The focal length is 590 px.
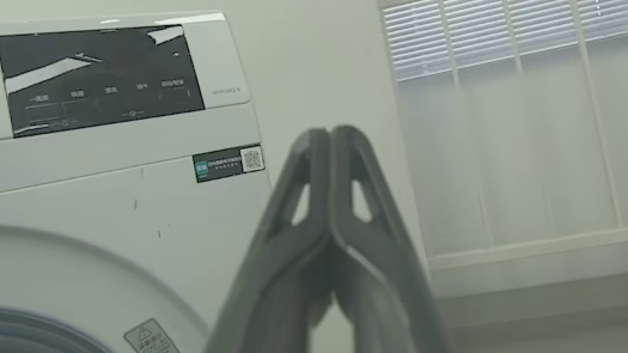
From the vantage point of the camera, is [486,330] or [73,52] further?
[486,330]

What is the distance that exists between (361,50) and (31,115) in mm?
894

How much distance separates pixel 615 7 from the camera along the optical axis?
164.8cm

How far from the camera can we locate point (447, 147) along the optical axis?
1.906 metres

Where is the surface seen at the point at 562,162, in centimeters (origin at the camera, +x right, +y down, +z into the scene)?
(77.6, -4.2, 180.0)

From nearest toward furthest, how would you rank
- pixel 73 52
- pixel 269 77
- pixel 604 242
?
pixel 73 52, pixel 269 77, pixel 604 242

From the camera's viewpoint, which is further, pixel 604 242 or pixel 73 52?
pixel 604 242

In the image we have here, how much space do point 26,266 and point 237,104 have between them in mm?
211

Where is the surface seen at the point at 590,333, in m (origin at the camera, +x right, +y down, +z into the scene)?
(0.754, 0.431, 1.613)

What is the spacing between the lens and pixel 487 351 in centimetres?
167.7

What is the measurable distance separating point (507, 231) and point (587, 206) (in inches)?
10.34

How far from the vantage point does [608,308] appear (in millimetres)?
1760

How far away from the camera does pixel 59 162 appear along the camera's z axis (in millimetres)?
470

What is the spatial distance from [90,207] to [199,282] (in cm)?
11.0

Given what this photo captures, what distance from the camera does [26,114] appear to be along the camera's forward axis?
46.2 cm

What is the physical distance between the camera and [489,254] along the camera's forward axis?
6.330ft

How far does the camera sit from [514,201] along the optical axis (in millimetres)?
1878

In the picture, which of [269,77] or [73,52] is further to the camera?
[269,77]

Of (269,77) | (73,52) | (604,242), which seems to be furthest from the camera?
(604,242)

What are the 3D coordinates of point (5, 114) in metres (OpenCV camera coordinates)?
(-0.234, -0.048, 0.455)

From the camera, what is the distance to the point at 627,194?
1.759 m

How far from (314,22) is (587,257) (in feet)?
3.983

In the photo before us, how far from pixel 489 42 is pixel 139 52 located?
1.480m
